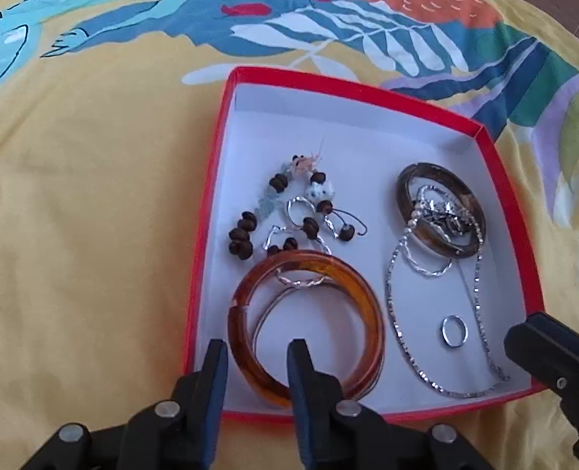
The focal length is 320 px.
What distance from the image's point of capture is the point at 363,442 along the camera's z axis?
6.3 centimetres

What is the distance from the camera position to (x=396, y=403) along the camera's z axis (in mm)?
146

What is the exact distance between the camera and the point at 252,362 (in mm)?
131

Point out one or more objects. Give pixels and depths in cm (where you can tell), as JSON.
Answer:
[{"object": "silver chain", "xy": [392, 314]}, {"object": "amber bangle", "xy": [365, 299]}, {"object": "yellow bedspread", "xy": [26, 252], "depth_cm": 14.4}, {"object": "small silver ring", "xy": [454, 331]}, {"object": "red box", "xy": [205, 232], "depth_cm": 14.1}, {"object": "beaded bracelet", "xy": [245, 237]}]

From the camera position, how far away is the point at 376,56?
0.975 feet

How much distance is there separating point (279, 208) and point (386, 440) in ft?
0.464

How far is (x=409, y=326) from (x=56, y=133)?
0.917 feet

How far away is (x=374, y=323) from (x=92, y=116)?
241mm

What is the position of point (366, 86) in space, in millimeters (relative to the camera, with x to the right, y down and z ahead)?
(57, -106, 207)

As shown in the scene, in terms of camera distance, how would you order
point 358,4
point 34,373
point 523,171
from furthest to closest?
point 358,4 > point 523,171 > point 34,373

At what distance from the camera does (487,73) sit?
1.076ft

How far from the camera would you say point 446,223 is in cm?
20.2

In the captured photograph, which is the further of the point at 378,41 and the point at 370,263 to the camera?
the point at 378,41

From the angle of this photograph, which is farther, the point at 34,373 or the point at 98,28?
the point at 98,28

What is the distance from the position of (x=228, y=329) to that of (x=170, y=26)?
322 millimetres

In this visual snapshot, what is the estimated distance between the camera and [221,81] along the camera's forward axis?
233mm

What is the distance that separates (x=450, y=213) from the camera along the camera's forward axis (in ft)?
0.674

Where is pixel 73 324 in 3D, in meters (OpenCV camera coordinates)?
(-0.110, 0.044, 0.132)
